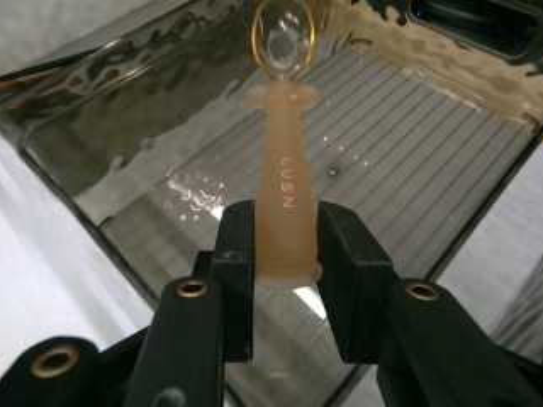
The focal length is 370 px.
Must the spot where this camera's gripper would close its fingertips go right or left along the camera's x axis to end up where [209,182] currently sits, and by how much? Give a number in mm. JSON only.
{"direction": "left", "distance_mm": 40}

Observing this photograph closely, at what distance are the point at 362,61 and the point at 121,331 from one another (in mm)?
250

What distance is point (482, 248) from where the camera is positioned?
20.1 centimetres

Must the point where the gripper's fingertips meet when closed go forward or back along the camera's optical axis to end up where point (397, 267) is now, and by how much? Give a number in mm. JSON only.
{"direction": "forward", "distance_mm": 82}

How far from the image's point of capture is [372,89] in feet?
0.886

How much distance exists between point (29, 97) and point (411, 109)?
229 mm

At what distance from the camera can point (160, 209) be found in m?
0.216

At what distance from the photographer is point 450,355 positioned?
5.4 cm

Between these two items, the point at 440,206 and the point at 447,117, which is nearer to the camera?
the point at 440,206

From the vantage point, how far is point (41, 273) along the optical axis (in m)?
0.194

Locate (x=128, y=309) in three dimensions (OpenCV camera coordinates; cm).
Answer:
(-7.3, 5.4, 18.3)

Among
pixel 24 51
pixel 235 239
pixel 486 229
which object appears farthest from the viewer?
pixel 24 51

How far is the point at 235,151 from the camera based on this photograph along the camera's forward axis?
24.0 cm

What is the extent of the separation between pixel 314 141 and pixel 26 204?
0.187 meters

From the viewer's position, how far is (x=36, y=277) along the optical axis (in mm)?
193

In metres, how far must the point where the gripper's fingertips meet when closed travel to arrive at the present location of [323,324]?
0.087

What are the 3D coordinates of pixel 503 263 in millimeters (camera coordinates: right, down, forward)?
(119, 31, 196)

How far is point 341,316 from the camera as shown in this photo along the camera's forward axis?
0.255ft

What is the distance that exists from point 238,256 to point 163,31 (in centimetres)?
17.1

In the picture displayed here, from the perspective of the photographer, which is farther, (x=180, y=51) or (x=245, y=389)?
(x=180, y=51)

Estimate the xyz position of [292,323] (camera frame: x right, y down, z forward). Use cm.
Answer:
(1.0, 5.8, 18.0)

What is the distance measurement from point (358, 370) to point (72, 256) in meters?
0.161

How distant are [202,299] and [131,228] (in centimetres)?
15.9

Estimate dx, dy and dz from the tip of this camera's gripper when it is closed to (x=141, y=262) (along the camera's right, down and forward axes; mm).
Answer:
(-73, 25, 85)

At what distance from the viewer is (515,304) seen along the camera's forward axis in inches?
7.25

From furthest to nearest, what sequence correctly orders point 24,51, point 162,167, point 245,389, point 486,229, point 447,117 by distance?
point 24,51
point 447,117
point 162,167
point 486,229
point 245,389

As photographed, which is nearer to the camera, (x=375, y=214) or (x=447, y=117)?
(x=375, y=214)
